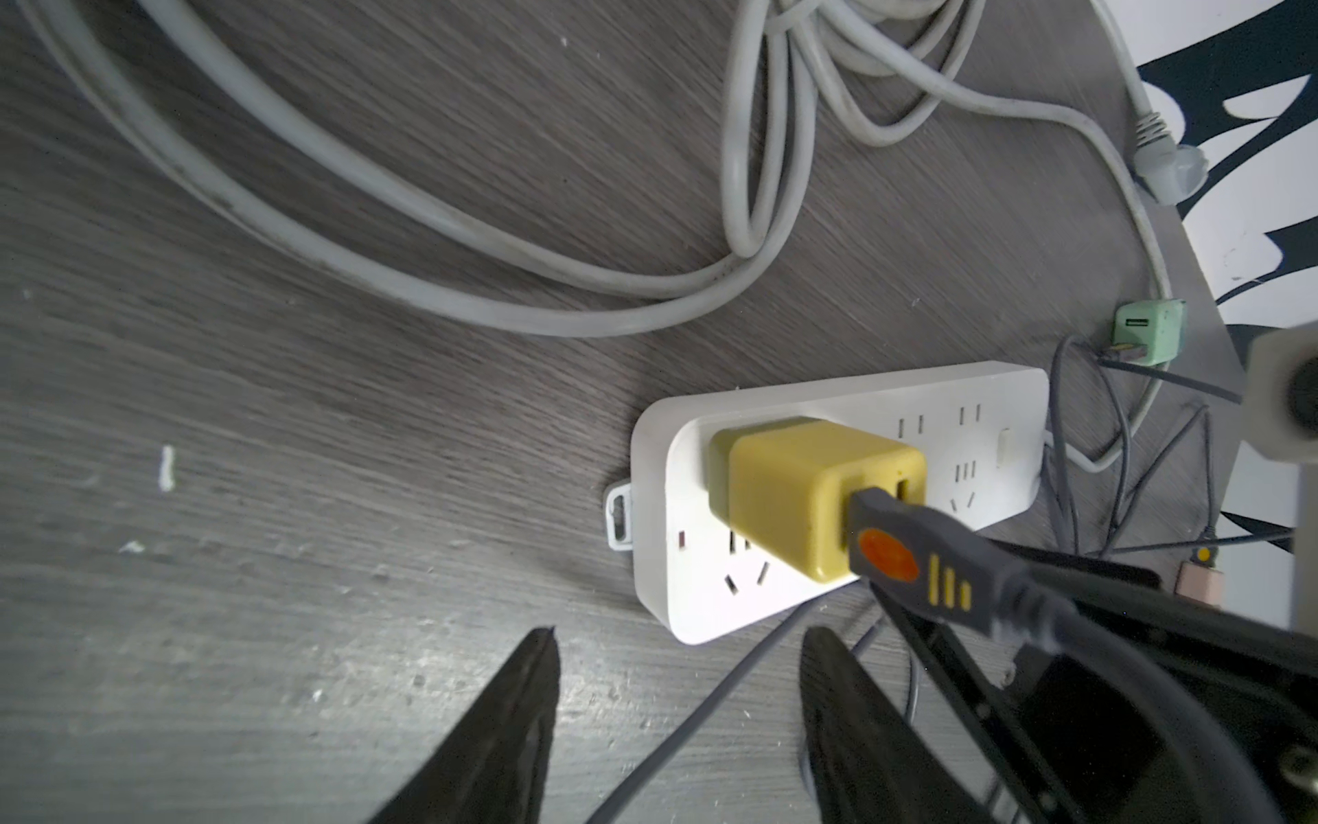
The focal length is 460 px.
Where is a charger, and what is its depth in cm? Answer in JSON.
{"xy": [808, 492], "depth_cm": 10.6}
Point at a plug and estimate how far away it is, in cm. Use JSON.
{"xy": [920, 562], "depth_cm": 10.1}
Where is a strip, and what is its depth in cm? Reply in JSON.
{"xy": [997, 401], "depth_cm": 21.8}
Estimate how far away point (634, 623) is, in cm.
16.9
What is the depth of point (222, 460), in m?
0.11
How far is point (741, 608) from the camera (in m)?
0.15
